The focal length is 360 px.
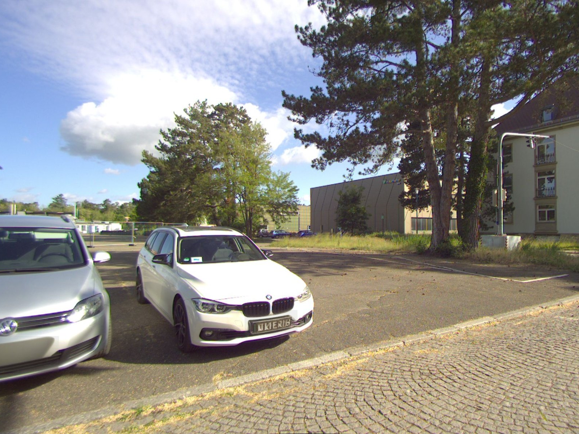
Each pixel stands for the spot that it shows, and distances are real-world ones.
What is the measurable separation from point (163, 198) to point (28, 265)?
43886mm

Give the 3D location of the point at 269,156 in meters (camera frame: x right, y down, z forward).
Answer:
(-2.69, -7.83, 47.98)

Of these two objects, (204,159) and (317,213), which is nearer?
(204,159)

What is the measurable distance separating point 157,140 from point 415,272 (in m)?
47.0

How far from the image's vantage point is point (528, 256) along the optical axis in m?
13.4

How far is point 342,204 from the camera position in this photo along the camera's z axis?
1792 inches

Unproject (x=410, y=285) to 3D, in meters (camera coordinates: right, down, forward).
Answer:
(2.96, 1.60, 8.51)

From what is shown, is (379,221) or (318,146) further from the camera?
(379,221)

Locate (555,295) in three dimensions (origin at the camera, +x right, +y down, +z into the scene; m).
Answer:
(5.83, 1.66, 7.47)

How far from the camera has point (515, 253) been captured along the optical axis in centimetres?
1493

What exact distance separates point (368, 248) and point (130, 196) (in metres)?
66.4

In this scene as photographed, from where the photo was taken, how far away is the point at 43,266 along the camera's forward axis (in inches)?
160

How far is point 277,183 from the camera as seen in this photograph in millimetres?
42525

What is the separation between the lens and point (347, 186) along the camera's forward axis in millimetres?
47894

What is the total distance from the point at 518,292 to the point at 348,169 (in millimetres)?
7844

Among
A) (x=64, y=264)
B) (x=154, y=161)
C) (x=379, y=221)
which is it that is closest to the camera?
(x=64, y=264)

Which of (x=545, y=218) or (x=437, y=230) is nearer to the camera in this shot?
(x=437, y=230)

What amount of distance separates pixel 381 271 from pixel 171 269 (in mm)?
7215

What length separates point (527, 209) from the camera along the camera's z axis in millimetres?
38501

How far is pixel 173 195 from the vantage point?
144 feet

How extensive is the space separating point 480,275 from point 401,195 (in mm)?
33867

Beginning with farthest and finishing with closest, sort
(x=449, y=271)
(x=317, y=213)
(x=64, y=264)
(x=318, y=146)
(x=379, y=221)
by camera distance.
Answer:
(x=317, y=213)
(x=379, y=221)
(x=318, y=146)
(x=449, y=271)
(x=64, y=264)

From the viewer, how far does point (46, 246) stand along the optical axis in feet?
17.5
